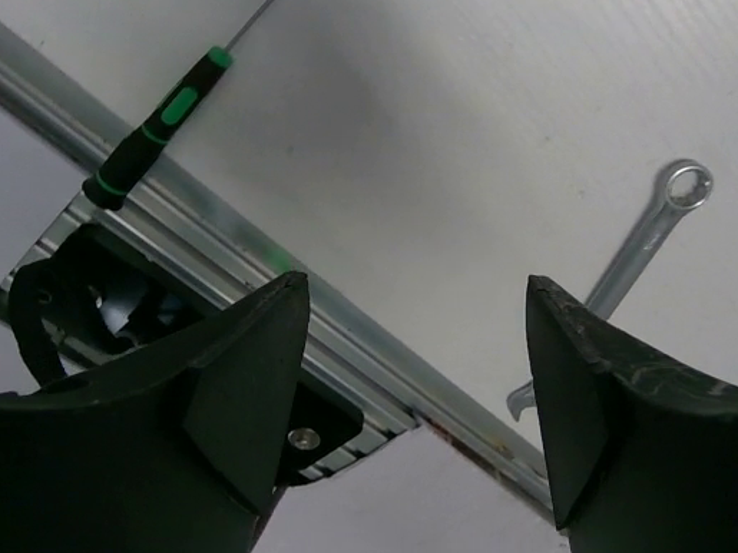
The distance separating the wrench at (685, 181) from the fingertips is 178 mm.
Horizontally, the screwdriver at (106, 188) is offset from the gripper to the left.
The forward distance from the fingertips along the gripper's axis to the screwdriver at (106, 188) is 95 mm.
